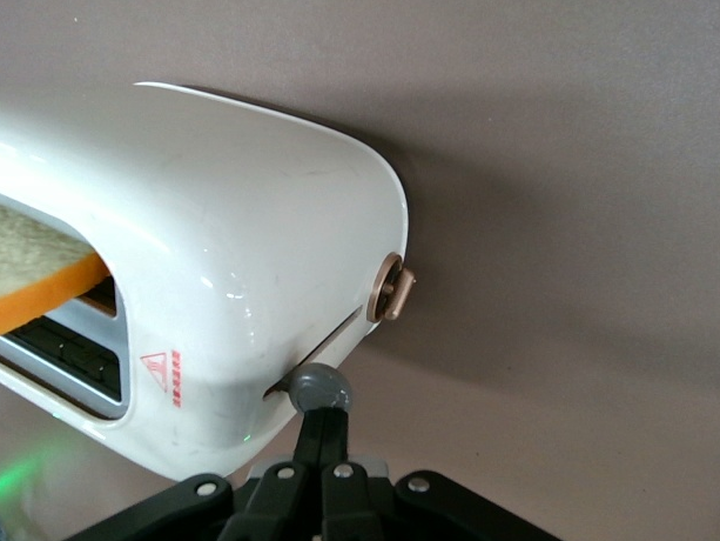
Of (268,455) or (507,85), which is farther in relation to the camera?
(268,455)

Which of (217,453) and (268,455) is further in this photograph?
(268,455)

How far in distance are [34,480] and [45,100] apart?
2.152ft

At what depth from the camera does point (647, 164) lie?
0.215m

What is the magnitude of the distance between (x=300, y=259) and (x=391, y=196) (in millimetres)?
94

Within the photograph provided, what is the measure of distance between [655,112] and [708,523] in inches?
9.25

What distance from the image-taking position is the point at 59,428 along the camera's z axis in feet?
1.797

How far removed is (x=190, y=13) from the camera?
0.287 m

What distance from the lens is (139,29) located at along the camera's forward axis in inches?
12.08

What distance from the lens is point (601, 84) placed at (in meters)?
0.213

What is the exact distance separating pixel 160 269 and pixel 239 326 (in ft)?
0.098

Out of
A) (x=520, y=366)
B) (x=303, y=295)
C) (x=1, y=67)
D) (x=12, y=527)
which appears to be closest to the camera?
(x=303, y=295)

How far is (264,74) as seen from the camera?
280 mm

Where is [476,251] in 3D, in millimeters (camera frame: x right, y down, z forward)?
(68, -11, 264)

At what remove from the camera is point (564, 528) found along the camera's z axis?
0.986 ft

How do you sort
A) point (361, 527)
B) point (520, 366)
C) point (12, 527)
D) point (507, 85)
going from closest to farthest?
point (361, 527), point (507, 85), point (520, 366), point (12, 527)

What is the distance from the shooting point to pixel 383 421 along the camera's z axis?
333mm

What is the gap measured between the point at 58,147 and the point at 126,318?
0.064m

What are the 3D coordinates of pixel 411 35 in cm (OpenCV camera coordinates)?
(2.7, -12.5, 23.9)

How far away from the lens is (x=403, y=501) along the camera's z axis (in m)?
0.102

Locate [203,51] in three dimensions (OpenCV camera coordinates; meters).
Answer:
(-0.102, -0.143, 0.292)

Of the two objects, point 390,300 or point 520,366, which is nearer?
point 390,300

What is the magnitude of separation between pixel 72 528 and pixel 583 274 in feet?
2.454
